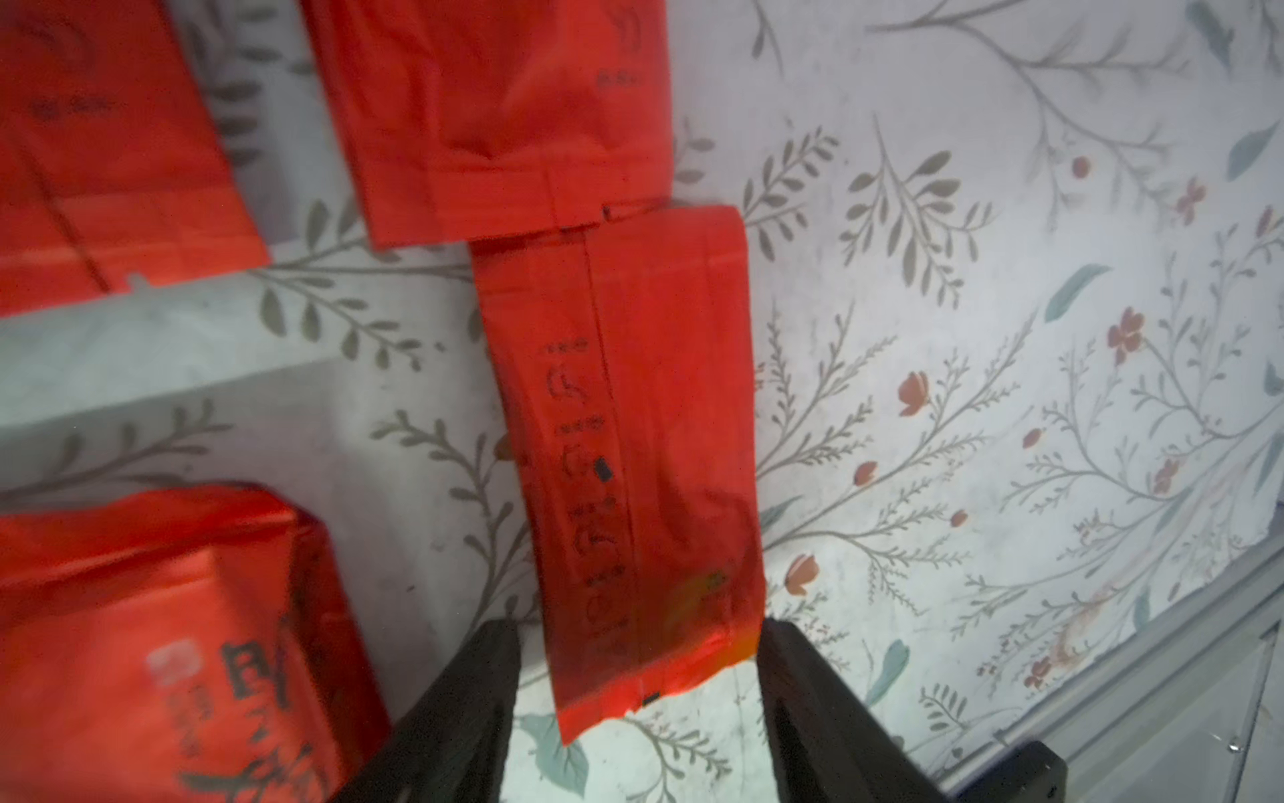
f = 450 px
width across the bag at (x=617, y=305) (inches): 1.9
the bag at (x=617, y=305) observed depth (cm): 8.1
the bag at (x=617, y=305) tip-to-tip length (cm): 9.8
